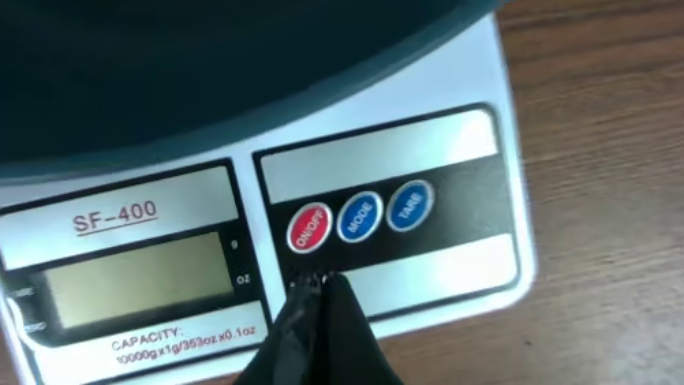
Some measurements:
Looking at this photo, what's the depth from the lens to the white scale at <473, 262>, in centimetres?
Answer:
13 cm
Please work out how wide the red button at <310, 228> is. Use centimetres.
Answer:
1 cm
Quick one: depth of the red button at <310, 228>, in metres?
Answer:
0.12 m
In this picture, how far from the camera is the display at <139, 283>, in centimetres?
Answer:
12 cm
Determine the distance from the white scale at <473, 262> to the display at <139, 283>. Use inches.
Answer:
4 in
